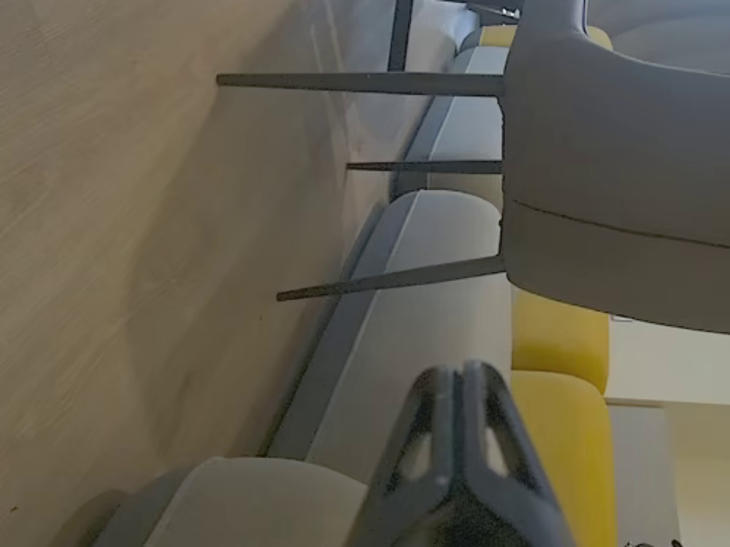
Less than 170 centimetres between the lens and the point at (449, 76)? yes
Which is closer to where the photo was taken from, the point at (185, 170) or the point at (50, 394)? the point at (50, 394)
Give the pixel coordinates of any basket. not visible
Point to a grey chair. (700, 185)
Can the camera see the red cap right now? no
